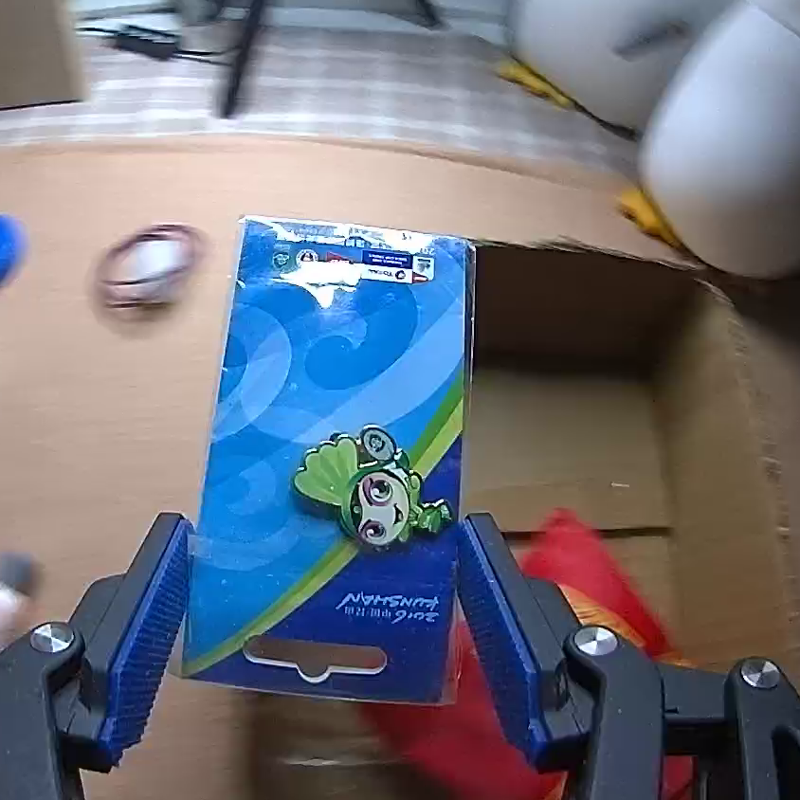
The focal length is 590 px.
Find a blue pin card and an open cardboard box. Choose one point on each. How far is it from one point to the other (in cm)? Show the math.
Blue pin card: pixel (338, 420), depth ≈ 12.3 cm
Open cardboard box: pixel (726, 476), depth ≈ 17.9 cm
Offset across the image ≈ 15.1 cm
Depth offset = 17.9 − 12.3 = 5.6 cm
Distance = √(offset across the image² + depth offset²) = √(15.1² + 5.6²) = 16.1 cm
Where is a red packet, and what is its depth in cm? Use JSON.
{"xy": [585, 590], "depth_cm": 16.5}
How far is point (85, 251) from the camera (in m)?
0.286
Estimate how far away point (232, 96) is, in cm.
33.2
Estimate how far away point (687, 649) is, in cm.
17.9
